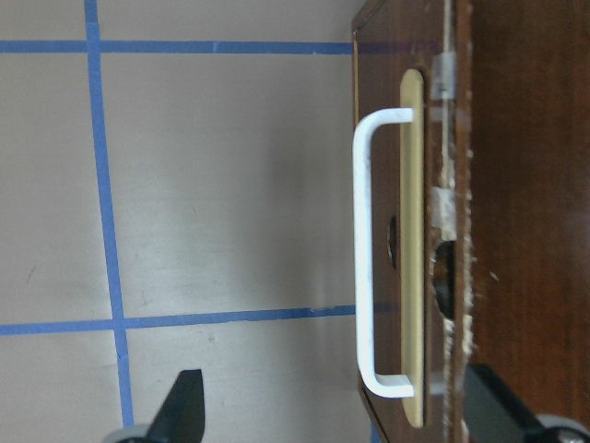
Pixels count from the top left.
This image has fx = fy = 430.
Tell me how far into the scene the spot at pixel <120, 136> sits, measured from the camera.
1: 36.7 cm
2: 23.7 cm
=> 1: 36.7 cm
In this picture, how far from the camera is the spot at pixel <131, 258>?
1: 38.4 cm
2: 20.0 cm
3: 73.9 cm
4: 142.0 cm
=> 1: 38.4 cm
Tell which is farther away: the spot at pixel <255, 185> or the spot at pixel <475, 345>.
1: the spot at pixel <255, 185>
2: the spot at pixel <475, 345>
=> 1: the spot at pixel <255, 185>
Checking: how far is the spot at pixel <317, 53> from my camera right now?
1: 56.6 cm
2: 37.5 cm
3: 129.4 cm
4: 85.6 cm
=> 2: 37.5 cm
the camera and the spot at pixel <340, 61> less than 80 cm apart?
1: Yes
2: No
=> 1: Yes
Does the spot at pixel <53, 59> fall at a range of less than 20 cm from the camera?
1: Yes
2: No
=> 2: No
